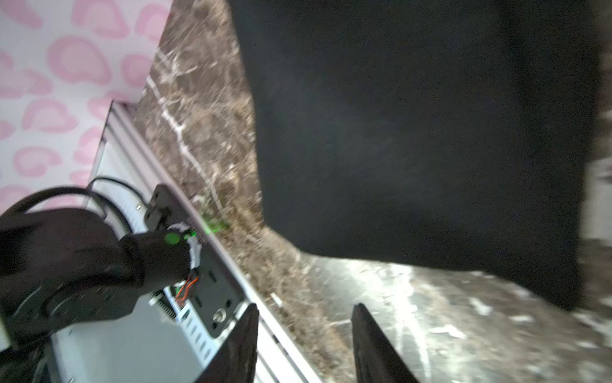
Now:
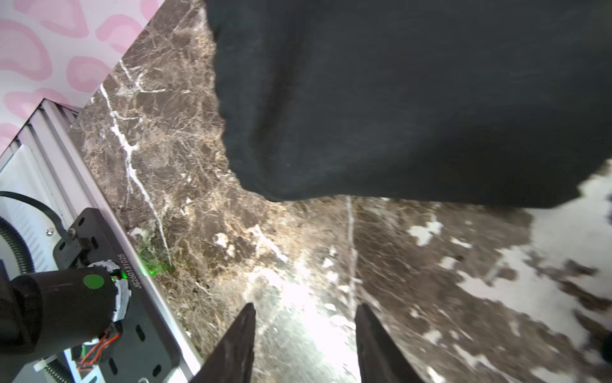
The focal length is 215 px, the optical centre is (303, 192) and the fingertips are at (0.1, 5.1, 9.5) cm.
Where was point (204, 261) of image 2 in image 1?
[251, 217]
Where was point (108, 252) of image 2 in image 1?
[179, 217]
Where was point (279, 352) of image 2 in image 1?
[322, 288]
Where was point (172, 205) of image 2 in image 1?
[219, 172]
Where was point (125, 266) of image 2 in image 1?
[193, 226]
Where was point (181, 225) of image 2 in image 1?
[228, 188]
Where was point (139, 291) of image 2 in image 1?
[206, 245]
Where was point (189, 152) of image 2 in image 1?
[224, 123]
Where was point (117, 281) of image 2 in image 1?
[189, 238]
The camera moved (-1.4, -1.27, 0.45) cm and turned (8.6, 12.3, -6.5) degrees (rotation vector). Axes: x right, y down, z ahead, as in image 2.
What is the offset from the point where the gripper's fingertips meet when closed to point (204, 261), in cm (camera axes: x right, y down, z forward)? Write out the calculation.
Match in image 1: (251, 217)
Lens distortion: small, but non-square pixels can throw off triangulation
Depth by eye ≈ 20.6 cm
Right of the camera ≈ -9.6 cm
Down from the camera ≈ 6.2 cm
From the fingertips = (right, down, depth) - fingertips = (-9.6, 6.2, 20.6) - (0.1, 5.1, 9.5) = (-9.7, 1.1, 11.1) cm
Between the fingers? no
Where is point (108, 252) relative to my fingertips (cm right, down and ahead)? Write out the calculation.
Match in image 1: (179, 217)
Lens distortion: small, but non-square pixels can throw off triangulation
Depth by eye ≈ 22.7 cm
Right of the camera ≈ -20.7 cm
Down from the camera ≈ 5.9 cm
From the fingertips = (right, down, depth) - fingertips = (-20.7, 5.9, 22.7) - (0.1, 5.1, 9.5) = (-20.8, 0.8, 13.2) cm
Between the fingers? no
